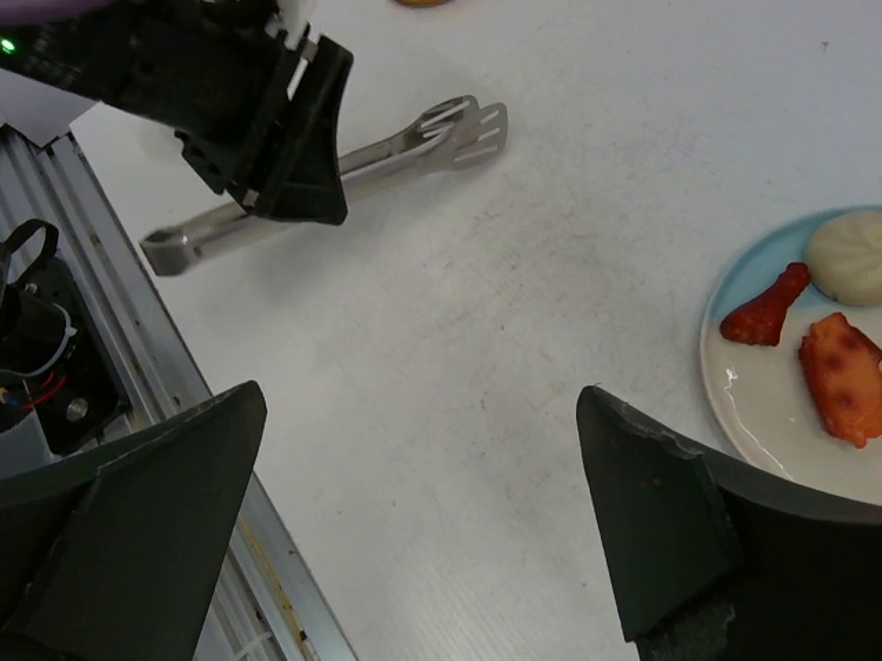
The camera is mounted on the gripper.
If this photo were cut into a left photo and a right photo, which one, left or right, would the food seen at (844, 372) mostly fit into?
right
Pulling the food seen at (844, 372) to centre it in the picture: is the trailing edge its right or left side?
right
